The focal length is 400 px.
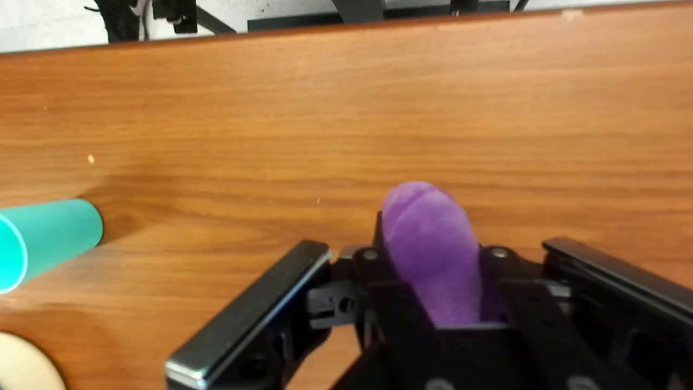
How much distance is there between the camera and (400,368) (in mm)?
76

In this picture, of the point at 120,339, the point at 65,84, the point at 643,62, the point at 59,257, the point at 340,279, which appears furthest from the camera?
the point at 120,339

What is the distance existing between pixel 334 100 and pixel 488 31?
0.098m

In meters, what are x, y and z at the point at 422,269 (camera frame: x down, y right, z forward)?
(0.024, 0.024, 0.128)

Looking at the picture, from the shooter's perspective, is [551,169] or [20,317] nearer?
[551,169]

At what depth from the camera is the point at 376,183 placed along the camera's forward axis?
0.835 feet

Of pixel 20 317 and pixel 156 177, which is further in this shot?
pixel 20 317

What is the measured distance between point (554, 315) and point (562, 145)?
0.564 feet

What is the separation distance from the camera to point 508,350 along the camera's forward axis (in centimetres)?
8.8

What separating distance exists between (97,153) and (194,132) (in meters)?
0.077

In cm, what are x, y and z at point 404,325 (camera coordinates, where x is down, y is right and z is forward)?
(2.9, 1.2, 8.8)

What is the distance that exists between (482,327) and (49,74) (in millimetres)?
326

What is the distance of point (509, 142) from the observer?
0.237 m

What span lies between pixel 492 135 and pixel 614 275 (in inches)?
5.60

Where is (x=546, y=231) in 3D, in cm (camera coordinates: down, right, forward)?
(2.1, 12.1, 24.3)

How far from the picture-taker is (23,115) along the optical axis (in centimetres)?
28.8

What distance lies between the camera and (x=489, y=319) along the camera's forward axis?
0.105 metres

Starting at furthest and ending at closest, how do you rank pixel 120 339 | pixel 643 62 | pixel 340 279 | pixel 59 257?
pixel 120 339, pixel 59 257, pixel 643 62, pixel 340 279

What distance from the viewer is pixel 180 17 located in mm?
367

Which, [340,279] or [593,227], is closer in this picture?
[340,279]

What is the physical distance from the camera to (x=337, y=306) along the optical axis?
0.117 m

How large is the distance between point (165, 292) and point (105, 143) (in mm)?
115

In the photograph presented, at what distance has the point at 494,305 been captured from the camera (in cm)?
10.1
